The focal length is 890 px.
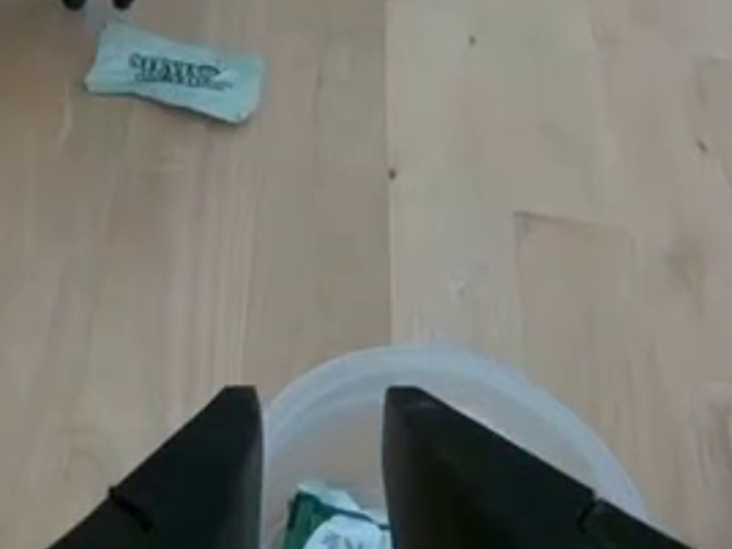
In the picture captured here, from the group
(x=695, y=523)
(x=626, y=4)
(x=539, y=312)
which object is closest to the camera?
(x=695, y=523)

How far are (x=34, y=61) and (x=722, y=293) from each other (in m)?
0.260

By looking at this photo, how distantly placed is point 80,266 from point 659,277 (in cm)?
20.4

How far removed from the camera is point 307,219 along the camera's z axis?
0.984 feet

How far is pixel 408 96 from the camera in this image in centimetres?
34.5

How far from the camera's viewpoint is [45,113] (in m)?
0.289

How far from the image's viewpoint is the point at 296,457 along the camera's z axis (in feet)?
0.743

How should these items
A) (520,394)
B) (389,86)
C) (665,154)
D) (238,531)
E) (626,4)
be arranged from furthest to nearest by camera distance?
(626,4) → (665,154) → (389,86) → (520,394) → (238,531)

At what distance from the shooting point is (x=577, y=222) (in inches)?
13.28

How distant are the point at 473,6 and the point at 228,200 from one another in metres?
0.155

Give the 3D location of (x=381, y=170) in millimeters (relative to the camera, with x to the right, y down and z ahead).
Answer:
(4, -37, 322)

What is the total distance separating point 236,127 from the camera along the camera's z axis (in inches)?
12.28

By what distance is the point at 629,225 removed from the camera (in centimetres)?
34.5

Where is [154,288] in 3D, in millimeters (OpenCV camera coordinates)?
(-66, 4, 269)

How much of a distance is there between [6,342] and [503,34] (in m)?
0.241

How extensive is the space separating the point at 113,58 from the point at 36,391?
0.131 meters

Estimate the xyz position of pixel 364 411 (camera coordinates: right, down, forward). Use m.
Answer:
(-0.001, 0.035, 0.228)

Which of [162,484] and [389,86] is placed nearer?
[162,484]

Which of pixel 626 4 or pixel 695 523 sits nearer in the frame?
pixel 695 523

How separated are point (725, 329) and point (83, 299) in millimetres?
222

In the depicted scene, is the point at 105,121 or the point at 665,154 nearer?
the point at 105,121

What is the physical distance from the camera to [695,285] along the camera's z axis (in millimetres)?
339

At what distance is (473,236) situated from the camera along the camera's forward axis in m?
0.319
